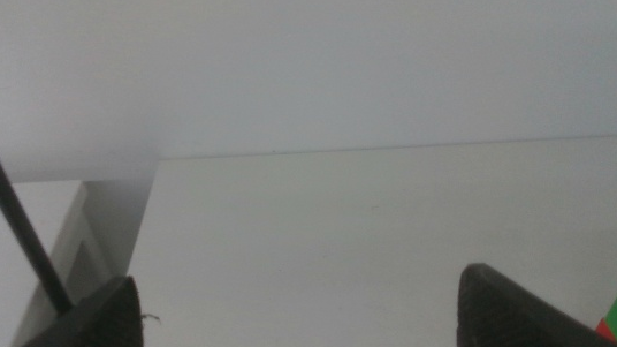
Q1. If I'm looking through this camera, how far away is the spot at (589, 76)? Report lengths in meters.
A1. About 0.666 meters from the camera.

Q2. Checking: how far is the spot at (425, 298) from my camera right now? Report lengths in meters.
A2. 0.547 meters.

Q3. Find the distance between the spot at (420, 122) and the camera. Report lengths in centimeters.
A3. Looks like 70.4 centimeters.

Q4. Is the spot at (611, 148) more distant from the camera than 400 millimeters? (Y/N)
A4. Y.

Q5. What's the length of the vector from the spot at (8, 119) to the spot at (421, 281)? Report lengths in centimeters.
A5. Roughly 56.4 centimeters in a straight line.

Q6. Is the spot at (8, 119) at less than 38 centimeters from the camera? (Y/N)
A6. N.

